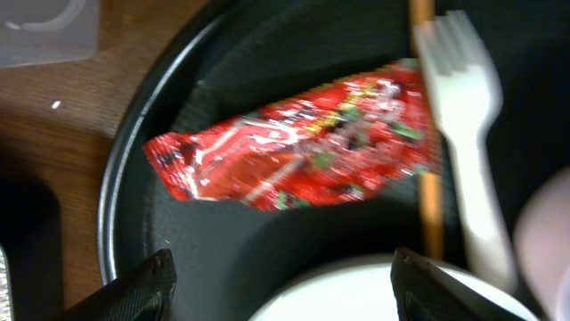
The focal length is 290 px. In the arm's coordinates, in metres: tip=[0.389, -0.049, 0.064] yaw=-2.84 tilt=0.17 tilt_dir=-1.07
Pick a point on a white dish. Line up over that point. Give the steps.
White dish: at (345, 292)
Going straight down, the gripper lands at: (287, 199)
Error right in the picture ≈ 0.032 m
Error up in the picture ≈ -0.057 m
Picture right, in the arm's axes = (cos(yaw), sin(yaw)) = (cos(-2.84), sin(-2.84)) = (-0.955, -0.297)
Picture up, in the arm's axes = (-sin(yaw), cos(yaw)) = (0.297, -0.955)
Move = error right * picture right + error up * picture up = 0.032 * (-0.955, -0.297) + (-0.057) * (0.297, -0.955) = (-0.047, 0.045) m
New position = tip + move = (0.389, -0.049) + (-0.047, 0.045) = (0.342, -0.004) m
Length of the move = sqrt((-0.047)^2 + 0.045^2) = 0.065 m
Lined up to begin with (within 0.02 m)? 0.065 >= 0.02, so no
